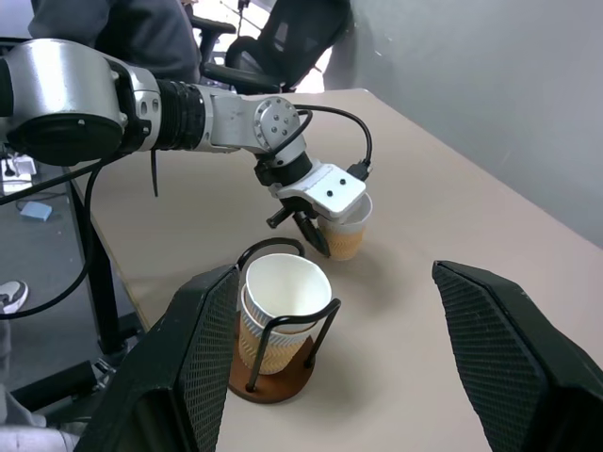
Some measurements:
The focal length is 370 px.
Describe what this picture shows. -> A robot arm reaches down to a paper cup on a light-coloured table, with more paper cups stacked in a holder nearby and two dark gripper fingers in the foreground.
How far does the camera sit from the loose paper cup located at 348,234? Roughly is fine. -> 442 mm
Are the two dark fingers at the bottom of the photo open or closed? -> They are open.
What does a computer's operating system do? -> Manages hardware and runs programs
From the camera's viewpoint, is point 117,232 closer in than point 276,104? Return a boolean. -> false
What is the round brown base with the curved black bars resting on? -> The table
